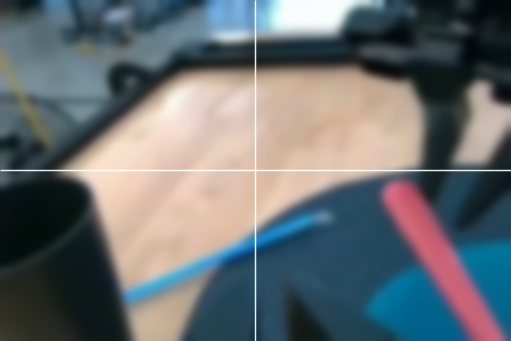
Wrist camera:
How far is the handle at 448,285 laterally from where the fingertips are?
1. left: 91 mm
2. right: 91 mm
2
